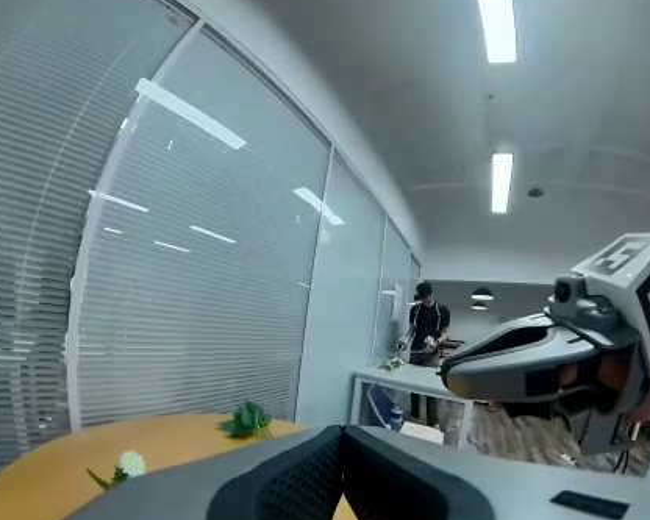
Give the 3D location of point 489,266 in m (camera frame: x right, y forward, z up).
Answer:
(2.962, 3.761, 0.004)

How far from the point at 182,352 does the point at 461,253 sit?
4.504 meters

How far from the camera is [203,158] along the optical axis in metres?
0.979

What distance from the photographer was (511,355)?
0.382 feet

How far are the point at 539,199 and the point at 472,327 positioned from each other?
302.6 centimetres

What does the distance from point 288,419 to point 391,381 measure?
2.915ft

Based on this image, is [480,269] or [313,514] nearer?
[313,514]

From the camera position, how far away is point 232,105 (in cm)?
110.4

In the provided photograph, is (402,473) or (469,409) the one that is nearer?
(402,473)

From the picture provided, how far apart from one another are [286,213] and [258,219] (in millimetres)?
218

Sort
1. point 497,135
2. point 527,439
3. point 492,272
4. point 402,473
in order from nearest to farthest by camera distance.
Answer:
1. point 402,473
2. point 527,439
3. point 497,135
4. point 492,272

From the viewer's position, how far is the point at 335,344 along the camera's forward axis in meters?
1.734

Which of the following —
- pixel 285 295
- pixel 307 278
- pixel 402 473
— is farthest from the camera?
pixel 307 278

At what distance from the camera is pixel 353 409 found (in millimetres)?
1851

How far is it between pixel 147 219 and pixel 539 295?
244.73 inches

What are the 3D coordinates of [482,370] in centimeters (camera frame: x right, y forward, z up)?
(9.8, 11.8, -6.5)

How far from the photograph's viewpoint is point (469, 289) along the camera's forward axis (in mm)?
4843

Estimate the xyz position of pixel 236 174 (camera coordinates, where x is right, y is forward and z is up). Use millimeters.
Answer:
(-419, 1119, 422)

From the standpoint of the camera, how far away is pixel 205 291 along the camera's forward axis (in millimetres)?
936

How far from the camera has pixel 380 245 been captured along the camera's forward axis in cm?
257.0

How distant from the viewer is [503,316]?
432.9 cm

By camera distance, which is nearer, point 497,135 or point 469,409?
point 469,409

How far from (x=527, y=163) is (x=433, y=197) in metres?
1.667
